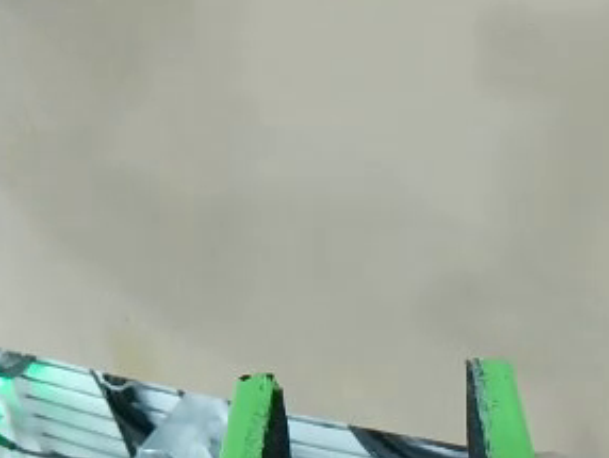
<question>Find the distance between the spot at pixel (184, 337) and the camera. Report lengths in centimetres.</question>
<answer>Somewhere near 46.5 cm.</answer>
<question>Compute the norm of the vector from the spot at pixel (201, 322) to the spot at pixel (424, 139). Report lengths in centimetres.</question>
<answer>18.8 cm or so.</answer>
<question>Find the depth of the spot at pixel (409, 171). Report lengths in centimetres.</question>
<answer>It's roughly 34.9 cm from the lens.</answer>
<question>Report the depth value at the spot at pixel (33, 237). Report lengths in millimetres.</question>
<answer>I'd say 484 mm.</answer>
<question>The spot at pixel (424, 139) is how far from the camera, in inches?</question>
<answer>13.3 in, roughly.</answer>
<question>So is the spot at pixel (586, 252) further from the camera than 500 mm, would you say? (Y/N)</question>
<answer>N</answer>
